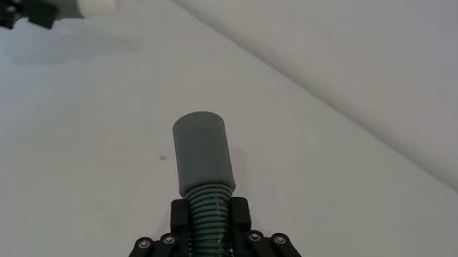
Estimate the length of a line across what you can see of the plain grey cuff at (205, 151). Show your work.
Physical size ~ 2.8 cm
Edge pixels: (176, 155), (228, 149)
Size in pixels = sqrt((228 - 176)**2 + (155 - 149)**2) = 52 px
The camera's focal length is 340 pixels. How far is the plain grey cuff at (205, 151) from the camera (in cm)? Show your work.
Distance = focal length * physical size / size in pixels = 340 * 2.8 / 52 = 18.3 cm
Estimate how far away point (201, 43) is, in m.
0.319
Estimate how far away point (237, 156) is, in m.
0.259
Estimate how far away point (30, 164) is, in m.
0.251
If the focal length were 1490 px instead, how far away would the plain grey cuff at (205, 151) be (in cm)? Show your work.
Distance = focal length * physical size / size in pixels = 1490 * 2.8 / 52 = 80.2 cm
